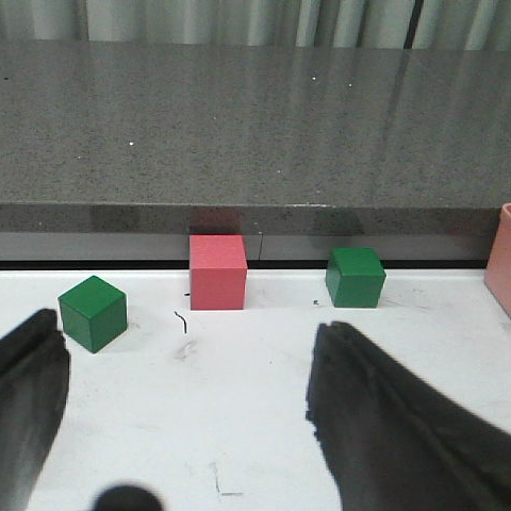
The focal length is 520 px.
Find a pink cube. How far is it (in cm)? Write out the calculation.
Position in the image: (216, 254)
Endpoints: (218, 235), (218, 309)
Size in the image = 309 - 235 = 74 px
Physical size: about 8.1 cm
Distance from the camera = focal length * physical size / size in the image = 520 * 8.1 / 74 = 56.9 cm
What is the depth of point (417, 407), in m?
0.08
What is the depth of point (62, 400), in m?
0.11
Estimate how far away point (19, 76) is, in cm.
89.3
